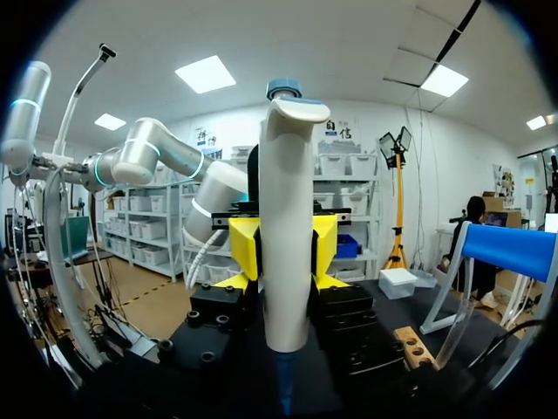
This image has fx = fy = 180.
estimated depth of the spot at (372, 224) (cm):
207.8
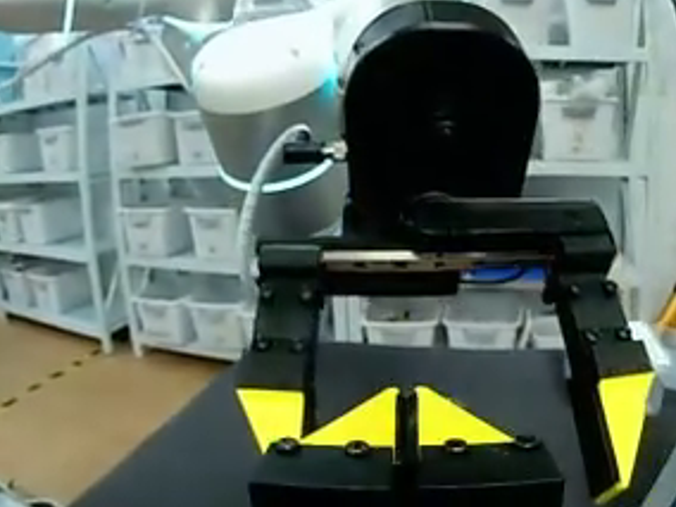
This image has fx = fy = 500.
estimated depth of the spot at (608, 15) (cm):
146.0
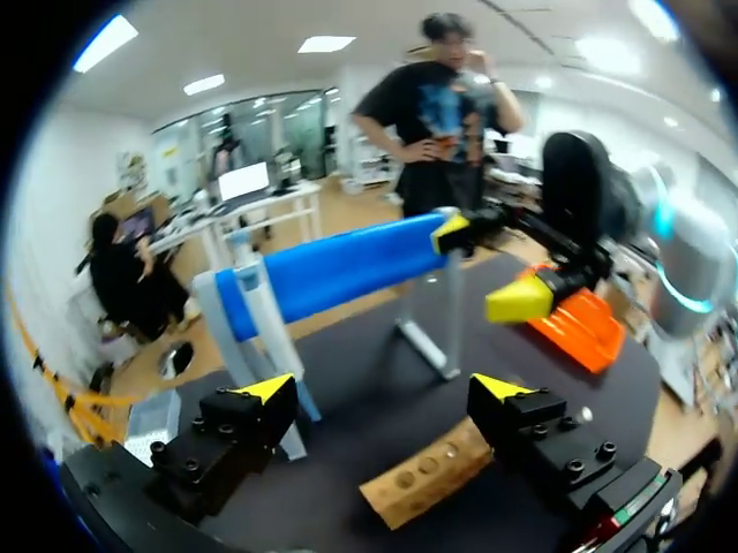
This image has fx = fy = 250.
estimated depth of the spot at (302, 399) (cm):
23.7
